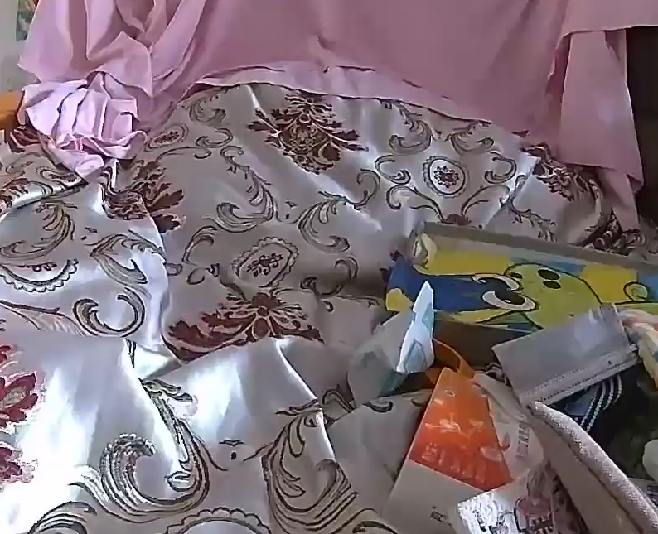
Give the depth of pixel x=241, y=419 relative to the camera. 0.348 metres
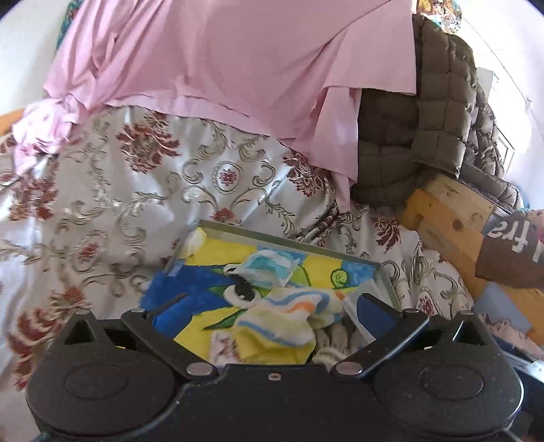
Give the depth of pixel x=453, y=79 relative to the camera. 0.415 metres
